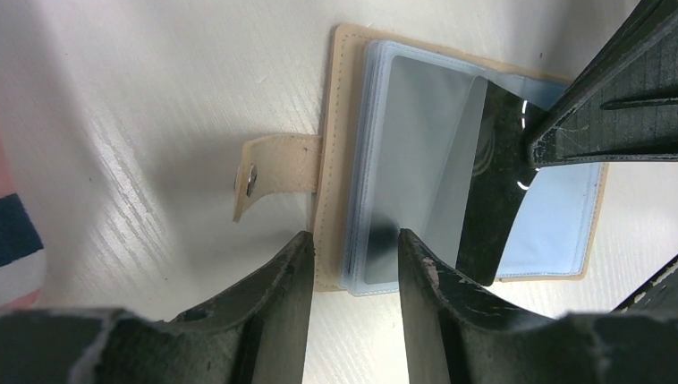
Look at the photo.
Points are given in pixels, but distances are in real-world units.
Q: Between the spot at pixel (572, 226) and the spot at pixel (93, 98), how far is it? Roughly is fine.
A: Looks like 22 cm.
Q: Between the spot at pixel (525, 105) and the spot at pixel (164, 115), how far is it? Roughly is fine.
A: Looks like 15 cm.
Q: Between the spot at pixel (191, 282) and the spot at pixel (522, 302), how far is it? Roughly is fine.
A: Looks like 17 cm.
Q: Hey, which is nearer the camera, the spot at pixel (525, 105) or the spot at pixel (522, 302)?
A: The spot at pixel (525, 105), it seems.
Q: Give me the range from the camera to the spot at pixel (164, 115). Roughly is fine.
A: Roughly 13 cm.
